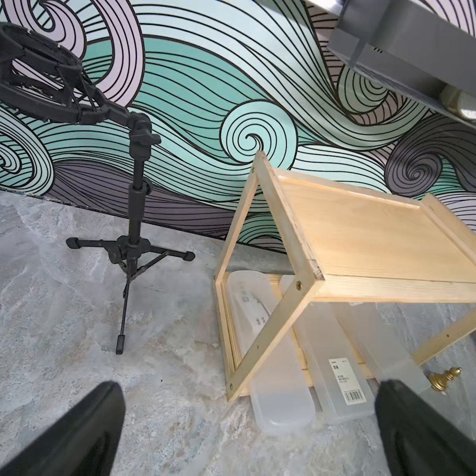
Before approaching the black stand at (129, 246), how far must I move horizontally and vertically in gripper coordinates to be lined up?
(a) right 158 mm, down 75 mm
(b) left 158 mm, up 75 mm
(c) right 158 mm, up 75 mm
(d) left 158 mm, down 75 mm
d
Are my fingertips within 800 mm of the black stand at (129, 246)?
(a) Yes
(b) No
a
